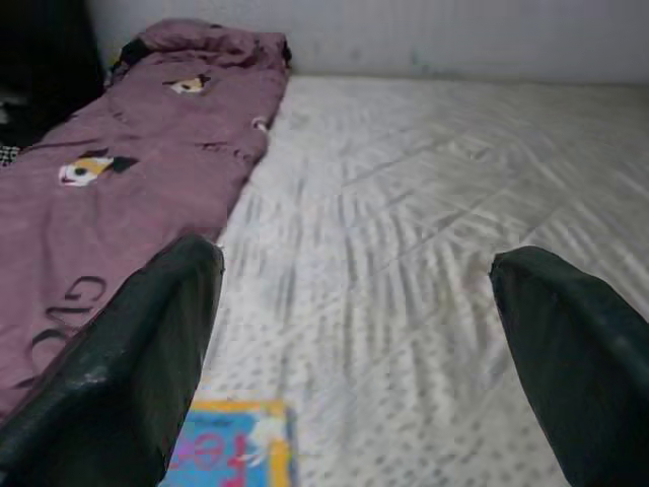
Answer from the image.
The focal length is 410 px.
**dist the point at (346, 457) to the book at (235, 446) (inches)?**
3.7

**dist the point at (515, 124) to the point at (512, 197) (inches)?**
15.1

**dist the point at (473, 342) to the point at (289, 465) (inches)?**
9.3

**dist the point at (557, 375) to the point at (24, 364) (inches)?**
17.8

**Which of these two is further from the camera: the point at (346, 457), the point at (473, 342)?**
point at (473, 342)

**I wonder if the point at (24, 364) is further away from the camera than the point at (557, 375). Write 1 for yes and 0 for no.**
1

